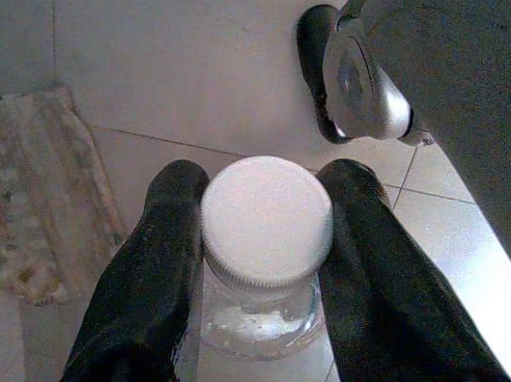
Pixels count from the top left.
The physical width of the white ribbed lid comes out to 0.026 meters.
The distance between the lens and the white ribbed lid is 0.081 meters.
